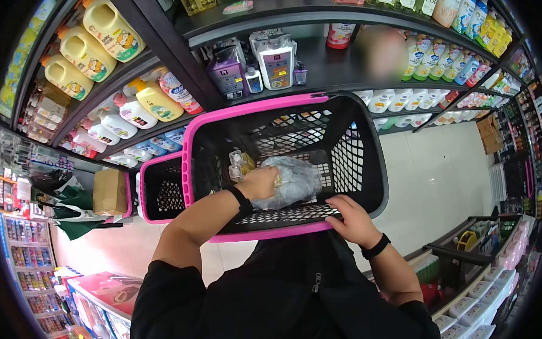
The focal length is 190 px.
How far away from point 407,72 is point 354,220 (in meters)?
0.598

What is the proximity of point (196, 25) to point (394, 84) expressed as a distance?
0.711m

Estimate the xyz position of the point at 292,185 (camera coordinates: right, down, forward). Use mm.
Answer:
(99, 76, 869)

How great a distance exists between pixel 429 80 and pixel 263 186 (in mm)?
876

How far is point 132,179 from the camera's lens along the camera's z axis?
1.015m

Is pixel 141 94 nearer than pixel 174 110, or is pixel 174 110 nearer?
pixel 141 94

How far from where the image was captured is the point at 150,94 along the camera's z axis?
0.463 metres

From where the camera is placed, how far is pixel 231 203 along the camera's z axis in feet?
1.383

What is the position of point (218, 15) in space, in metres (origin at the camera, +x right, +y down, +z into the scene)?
(-0.129, -0.372, 0.321)

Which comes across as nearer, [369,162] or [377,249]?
[377,249]

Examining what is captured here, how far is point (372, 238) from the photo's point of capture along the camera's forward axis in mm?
343

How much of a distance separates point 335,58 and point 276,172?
0.572 m

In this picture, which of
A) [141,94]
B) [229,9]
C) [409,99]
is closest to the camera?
[229,9]

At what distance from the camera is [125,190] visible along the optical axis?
935mm

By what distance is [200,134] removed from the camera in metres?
0.610

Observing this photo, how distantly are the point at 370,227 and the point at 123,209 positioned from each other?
4.220 feet

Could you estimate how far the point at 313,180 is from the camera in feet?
2.867

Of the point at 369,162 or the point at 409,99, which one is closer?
the point at 369,162

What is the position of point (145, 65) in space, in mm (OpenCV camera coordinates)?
(-317, -259, 330)

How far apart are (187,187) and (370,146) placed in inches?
21.20

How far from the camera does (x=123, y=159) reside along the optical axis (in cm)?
85.2

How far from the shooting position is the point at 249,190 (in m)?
0.455

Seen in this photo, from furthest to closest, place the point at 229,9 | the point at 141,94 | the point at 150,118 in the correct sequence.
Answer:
the point at 150,118 > the point at 141,94 > the point at 229,9
